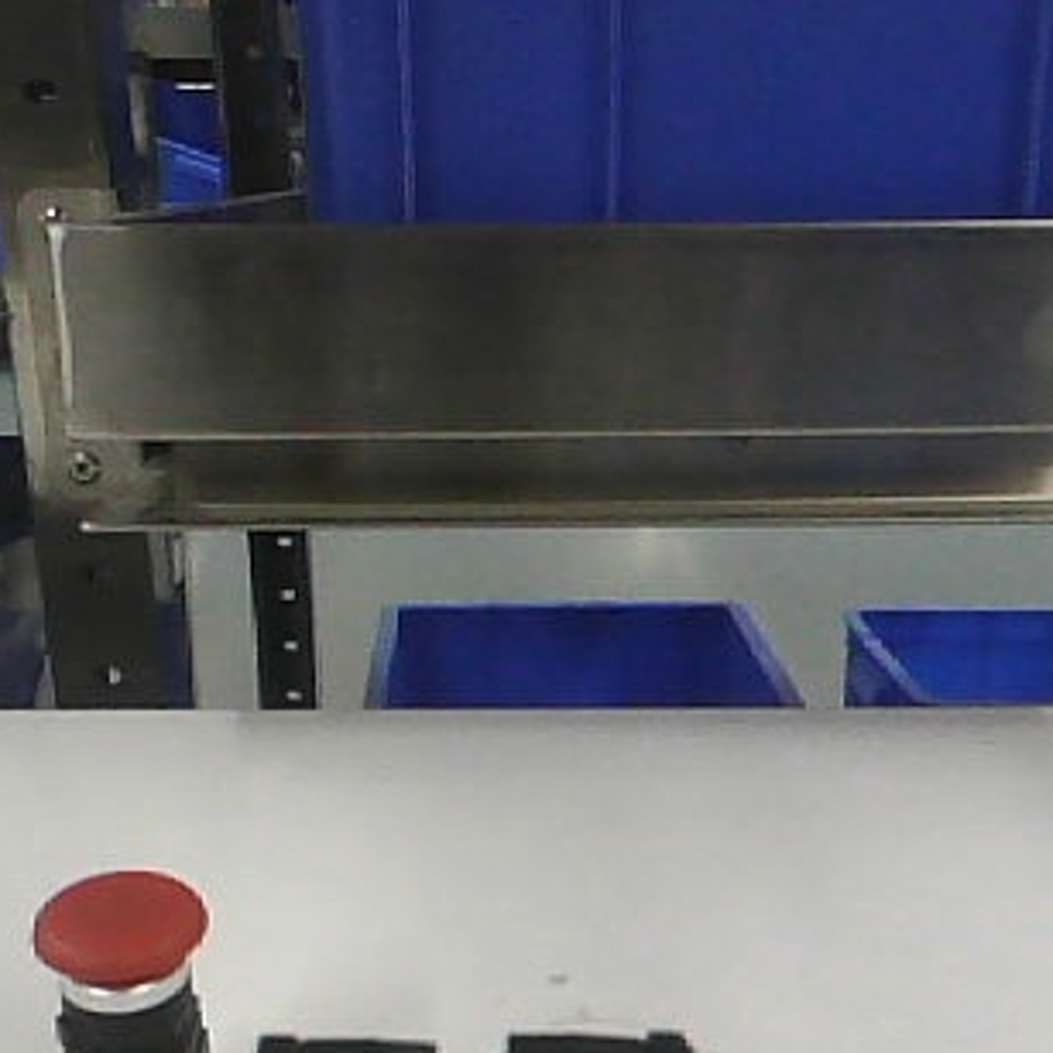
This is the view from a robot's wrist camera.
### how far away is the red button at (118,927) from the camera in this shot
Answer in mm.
369 millimeters.

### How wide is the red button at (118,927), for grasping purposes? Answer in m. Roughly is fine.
0.04 meters.

